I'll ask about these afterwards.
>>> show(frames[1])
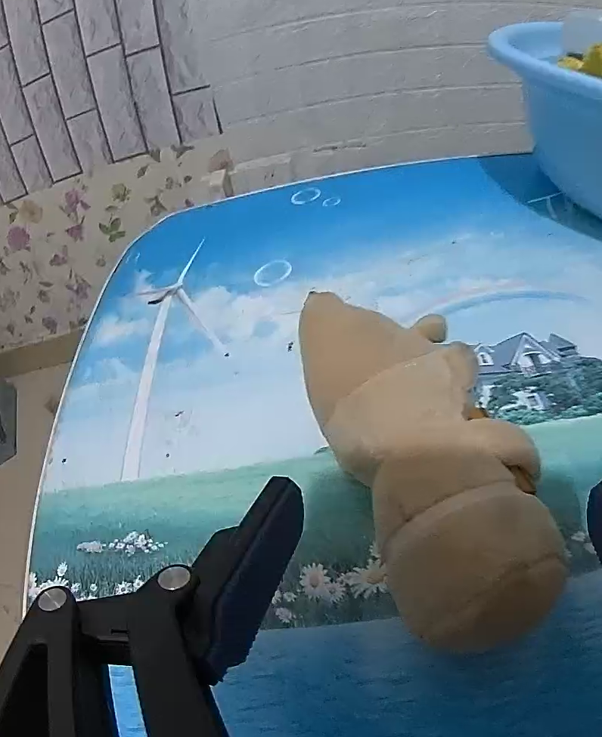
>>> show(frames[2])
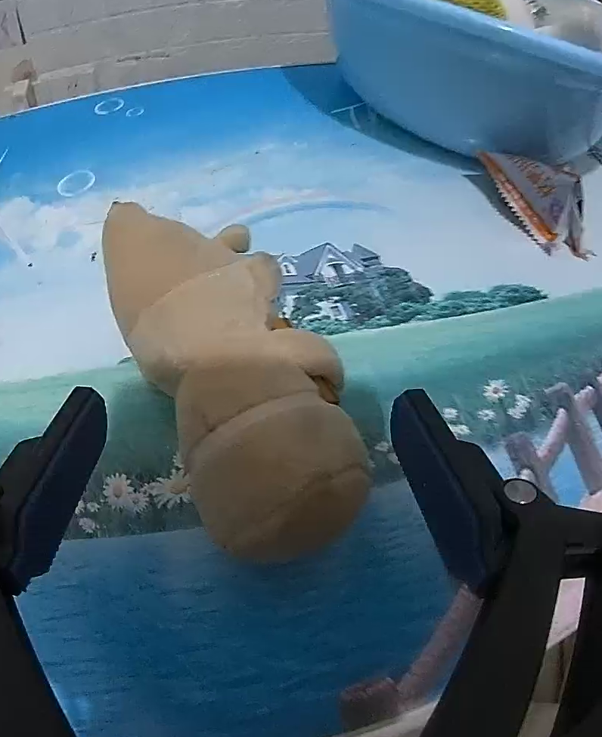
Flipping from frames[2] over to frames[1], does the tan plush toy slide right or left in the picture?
right
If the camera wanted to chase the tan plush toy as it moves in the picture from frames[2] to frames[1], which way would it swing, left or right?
right
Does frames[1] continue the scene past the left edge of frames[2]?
yes
